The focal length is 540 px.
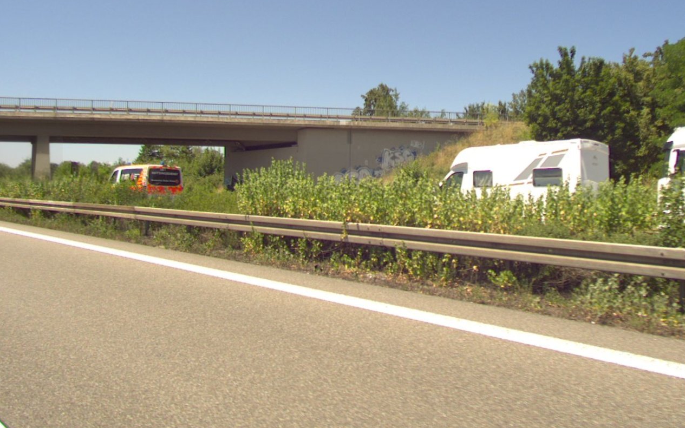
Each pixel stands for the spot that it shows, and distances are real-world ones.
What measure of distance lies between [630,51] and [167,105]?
35.0 metres

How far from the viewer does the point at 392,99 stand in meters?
56.7

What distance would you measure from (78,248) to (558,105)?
30956mm

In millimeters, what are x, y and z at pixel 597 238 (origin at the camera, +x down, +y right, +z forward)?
(296, 3148, 6491)

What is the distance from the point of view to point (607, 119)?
3332 cm

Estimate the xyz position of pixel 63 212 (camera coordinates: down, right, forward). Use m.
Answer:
(-0.08, -8.34, 16.93)

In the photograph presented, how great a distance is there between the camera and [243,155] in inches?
1933

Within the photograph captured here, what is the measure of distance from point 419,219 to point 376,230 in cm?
67

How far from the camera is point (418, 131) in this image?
42.5 meters

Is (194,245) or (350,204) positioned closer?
(350,204)

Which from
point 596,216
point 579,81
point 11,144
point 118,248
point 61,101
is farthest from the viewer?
point 11,144

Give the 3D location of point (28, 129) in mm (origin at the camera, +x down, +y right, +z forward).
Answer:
(-6381, -23775, 42630)

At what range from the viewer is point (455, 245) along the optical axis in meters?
7.00

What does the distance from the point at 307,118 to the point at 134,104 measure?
12.9 metres

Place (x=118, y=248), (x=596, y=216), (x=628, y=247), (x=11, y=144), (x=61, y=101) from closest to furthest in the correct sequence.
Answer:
(x=628, y=247) → (x=596, y=216) → (x=118, y=248) → (x=61, y=101) → (x=11, y=144)

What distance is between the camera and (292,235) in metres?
9.35

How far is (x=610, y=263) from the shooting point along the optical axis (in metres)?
5.57

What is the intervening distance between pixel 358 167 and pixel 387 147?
9.21 feet

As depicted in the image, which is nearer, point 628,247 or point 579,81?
point 628,247

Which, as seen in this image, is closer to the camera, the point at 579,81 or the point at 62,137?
the point at 579,81

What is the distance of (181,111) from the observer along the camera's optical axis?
41.6m

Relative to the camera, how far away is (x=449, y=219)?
741 cm

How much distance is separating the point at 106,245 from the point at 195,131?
32545mm
